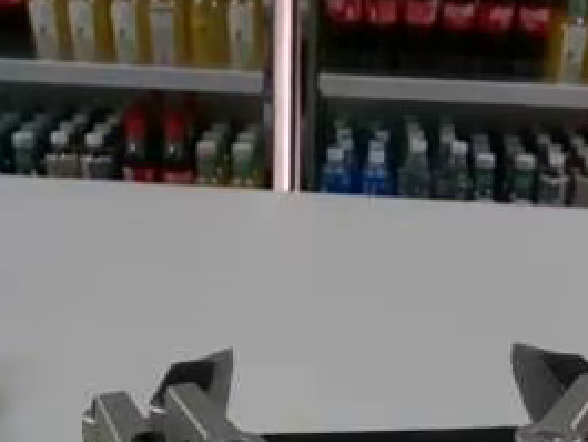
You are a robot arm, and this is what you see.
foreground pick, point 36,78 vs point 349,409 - point 349,409
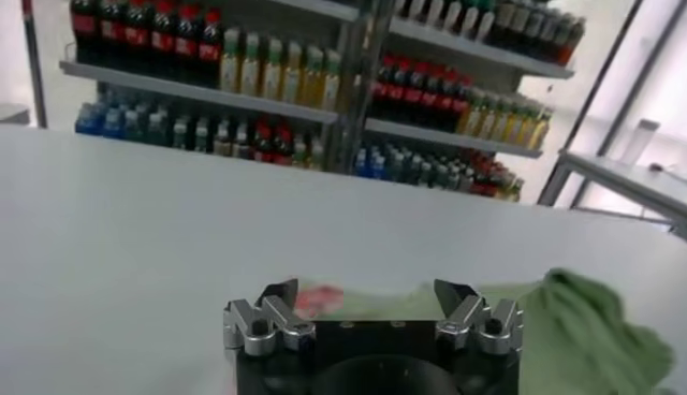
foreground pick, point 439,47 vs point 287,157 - point 287,157
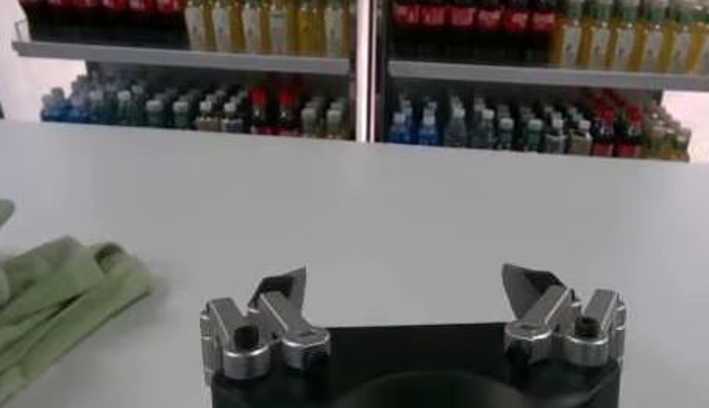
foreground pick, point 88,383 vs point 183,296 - point 88,383
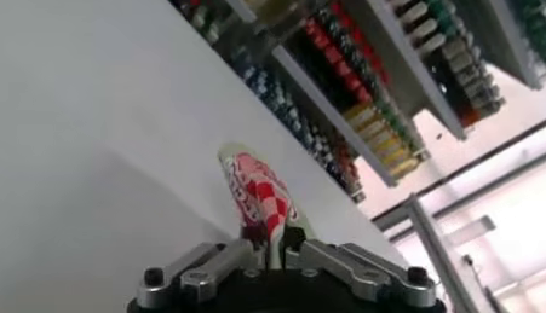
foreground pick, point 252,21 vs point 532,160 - point 252,21
